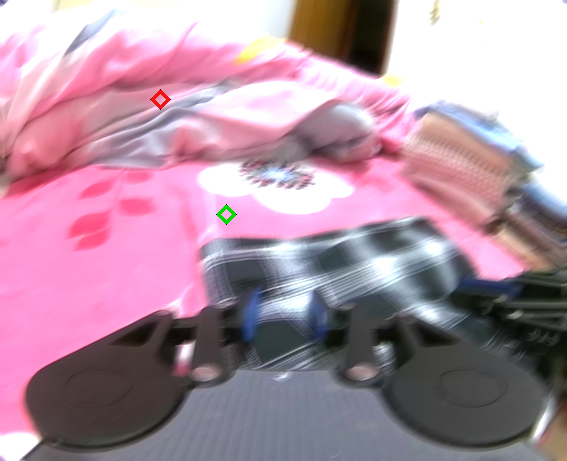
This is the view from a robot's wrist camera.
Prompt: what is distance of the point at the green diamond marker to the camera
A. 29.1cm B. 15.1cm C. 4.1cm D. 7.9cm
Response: A.

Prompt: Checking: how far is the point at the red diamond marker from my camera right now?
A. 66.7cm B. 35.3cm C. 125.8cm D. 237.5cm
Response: B.

